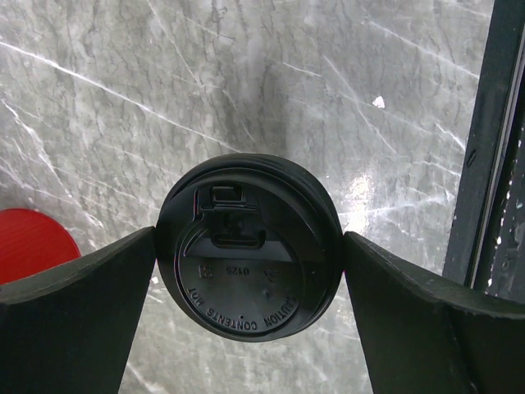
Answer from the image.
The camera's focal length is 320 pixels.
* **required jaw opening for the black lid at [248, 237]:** 0.081 meters
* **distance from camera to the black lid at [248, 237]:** 0.134 meters
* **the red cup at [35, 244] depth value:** 0.261 meters
